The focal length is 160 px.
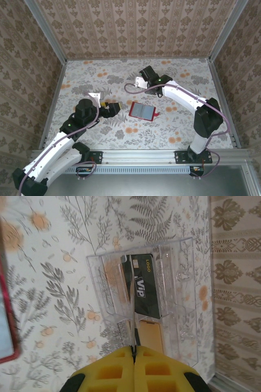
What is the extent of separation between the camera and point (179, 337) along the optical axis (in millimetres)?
390

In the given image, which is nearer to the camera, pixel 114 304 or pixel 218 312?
pixel 114 304

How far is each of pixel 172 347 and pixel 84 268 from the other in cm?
28.4

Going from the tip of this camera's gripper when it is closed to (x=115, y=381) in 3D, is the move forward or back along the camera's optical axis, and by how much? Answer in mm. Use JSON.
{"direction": "back", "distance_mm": 35}

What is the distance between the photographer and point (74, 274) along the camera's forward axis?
0.705 feet

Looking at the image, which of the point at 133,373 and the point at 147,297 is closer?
the point at 133,373

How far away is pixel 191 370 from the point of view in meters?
0.064

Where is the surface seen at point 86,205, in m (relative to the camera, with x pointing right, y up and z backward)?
(-0.059, 0.115, -0.208)

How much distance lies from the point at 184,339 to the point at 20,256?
0.381 m

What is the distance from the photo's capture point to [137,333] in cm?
24.4

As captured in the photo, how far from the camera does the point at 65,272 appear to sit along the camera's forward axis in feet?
0.682

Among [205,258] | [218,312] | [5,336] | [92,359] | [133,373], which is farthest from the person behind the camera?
[218,312]

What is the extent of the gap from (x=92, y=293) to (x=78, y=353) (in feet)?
0.307

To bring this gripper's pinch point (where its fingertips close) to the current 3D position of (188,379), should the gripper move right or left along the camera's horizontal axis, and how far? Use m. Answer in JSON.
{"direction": "right", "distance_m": 0.020}

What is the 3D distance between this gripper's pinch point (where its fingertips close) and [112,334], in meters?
0.183

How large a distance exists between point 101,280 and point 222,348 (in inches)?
20.40

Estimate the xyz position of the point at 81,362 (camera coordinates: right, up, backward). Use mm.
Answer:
(-78, -107, -246)

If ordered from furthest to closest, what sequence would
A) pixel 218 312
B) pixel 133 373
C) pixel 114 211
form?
pixel 218 312 > pixel 114 211 > pixel 133 373

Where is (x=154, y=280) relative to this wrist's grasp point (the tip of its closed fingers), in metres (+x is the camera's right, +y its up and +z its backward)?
(0.027, 0.052, -0.106)

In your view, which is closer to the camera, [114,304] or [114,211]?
[114,211]

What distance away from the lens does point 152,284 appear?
204 mm

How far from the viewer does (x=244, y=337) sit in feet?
1.523

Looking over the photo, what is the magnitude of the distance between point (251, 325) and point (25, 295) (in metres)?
0.524

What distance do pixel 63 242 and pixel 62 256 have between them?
1.8 cm

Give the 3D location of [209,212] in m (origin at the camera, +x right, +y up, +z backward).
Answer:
(0.191, 0.200, -0.386)

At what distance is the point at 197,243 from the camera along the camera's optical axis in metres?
0.362

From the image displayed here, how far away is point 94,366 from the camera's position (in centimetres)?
6.9
